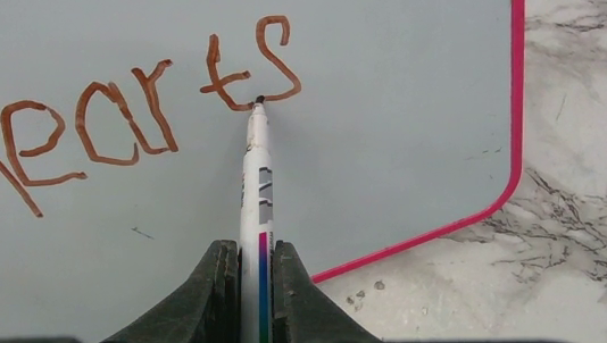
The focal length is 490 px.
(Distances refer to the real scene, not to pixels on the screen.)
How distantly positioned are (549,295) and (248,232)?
0.702 feet

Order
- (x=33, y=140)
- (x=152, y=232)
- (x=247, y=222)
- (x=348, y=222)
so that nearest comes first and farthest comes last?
(x=247, y=222) < (x=33, y=140) < (x=152, y=232) < (x=348, y=222)

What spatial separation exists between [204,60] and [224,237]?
7.8cm

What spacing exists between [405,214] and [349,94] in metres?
0.070

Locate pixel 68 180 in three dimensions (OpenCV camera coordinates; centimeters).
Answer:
(-9.2, 0.3, 18.7)

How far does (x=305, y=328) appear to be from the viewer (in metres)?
0.080

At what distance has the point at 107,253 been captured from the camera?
209 mm

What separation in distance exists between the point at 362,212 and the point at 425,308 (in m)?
0.088

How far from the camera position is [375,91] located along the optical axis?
201 millimetres

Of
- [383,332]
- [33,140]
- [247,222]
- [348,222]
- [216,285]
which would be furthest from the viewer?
[383,332]

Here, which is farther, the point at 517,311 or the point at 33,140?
the point at 517,311

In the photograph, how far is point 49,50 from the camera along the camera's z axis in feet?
0.527

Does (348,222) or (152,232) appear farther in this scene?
(348,222)

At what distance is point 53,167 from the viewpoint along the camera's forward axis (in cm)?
18.4

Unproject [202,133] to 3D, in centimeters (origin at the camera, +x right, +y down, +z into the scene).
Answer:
(-3.9, -1.5, 19.1)

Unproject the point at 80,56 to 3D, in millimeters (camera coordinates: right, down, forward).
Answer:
(-76, -39, 164)

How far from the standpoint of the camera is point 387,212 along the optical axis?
234 mm

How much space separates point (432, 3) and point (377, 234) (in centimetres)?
10.6

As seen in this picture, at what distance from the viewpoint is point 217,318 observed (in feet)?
0.291

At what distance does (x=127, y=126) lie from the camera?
0.599 feet

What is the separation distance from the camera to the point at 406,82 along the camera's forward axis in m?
0.201

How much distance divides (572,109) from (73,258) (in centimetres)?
30.1

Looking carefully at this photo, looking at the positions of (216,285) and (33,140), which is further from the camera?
(33,140)
